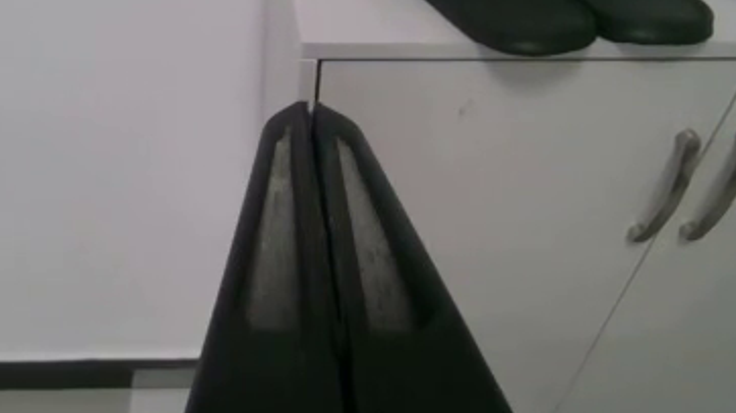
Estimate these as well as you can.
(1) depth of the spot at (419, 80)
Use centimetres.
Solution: 35.2cm
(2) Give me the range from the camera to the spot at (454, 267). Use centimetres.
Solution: 46.9cm
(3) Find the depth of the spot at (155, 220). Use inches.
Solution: 29.7in
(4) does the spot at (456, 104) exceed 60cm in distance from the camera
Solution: No
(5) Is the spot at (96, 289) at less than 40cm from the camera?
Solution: No
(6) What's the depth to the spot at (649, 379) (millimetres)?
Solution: 629mm
